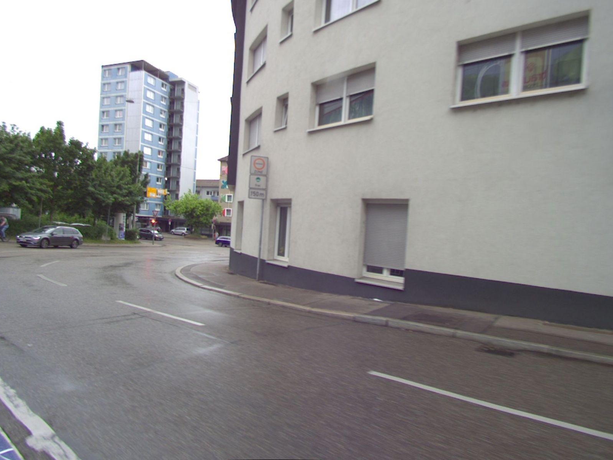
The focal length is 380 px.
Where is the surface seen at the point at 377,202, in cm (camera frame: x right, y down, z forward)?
(176, -65, 965)

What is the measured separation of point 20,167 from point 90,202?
681 cm

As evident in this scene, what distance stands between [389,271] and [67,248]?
2354cm

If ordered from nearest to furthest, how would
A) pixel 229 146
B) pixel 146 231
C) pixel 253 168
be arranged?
pixel 253 168 → pixel 229 146 → pixel 146 231

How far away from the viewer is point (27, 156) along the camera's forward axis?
2785 cm

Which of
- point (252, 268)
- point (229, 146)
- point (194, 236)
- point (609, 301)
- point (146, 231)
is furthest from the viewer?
point (194, 236)

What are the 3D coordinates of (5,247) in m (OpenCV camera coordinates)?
(-17.67, 1.00, 21.17)

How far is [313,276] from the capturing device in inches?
419

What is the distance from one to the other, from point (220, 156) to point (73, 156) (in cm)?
4415

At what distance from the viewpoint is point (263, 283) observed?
38.6 feet

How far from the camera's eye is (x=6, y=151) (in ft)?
90.2

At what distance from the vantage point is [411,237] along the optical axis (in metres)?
8.80

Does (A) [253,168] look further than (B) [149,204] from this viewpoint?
No

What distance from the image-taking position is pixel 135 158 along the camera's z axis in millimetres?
44532

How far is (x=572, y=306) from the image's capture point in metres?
7.02

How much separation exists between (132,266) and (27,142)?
25255 millimetres

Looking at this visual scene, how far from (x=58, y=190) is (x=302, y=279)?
1253 inches

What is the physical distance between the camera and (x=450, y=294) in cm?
825

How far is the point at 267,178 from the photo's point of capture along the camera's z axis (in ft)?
41.1

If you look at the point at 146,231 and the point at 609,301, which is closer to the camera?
the point at 609,301

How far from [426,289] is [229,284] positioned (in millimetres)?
5842

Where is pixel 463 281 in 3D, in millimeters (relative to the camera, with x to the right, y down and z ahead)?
(3204, 1025, 8114)

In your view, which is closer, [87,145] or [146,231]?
[87,145]
